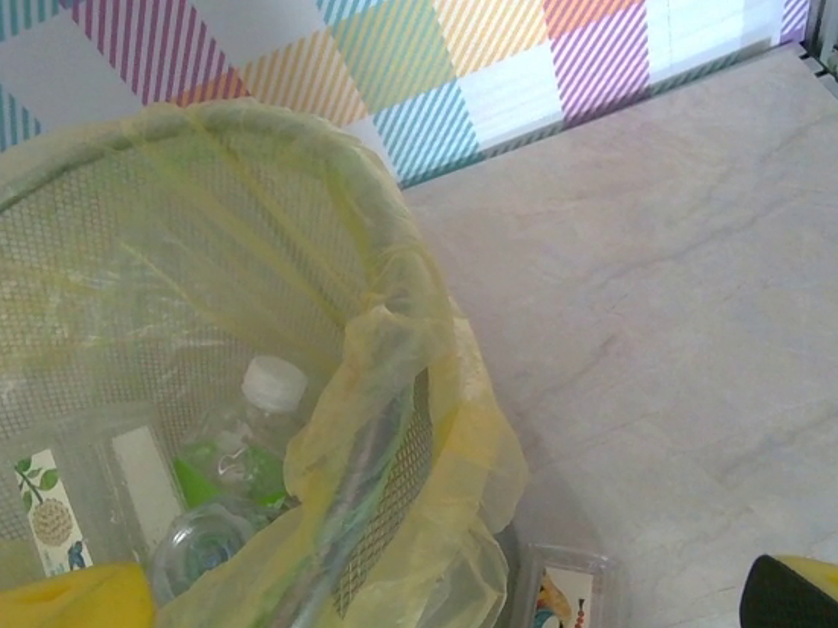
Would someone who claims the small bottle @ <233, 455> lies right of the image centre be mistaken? yes
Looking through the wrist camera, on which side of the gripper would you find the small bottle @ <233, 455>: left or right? left
